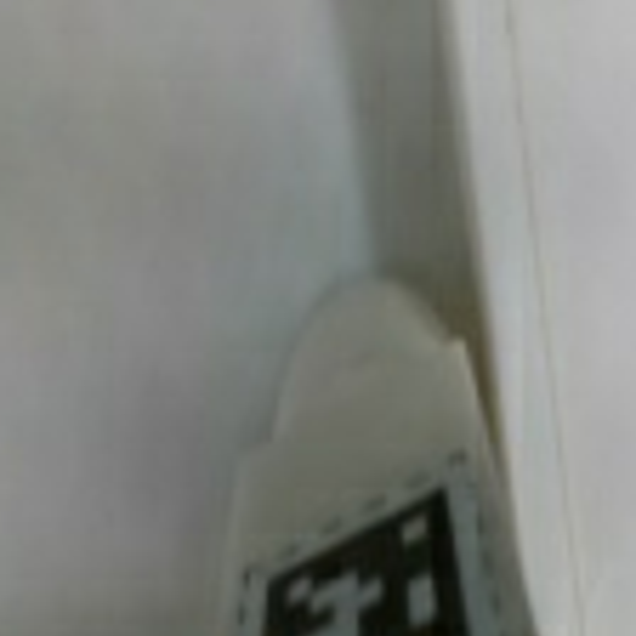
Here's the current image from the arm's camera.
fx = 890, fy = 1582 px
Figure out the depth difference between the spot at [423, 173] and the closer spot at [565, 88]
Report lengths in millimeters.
The spot at [423, 173] is 27 mm farther back.
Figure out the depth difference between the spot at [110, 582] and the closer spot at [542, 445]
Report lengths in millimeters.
The spot at [110, 582] is 33 mm farther back.
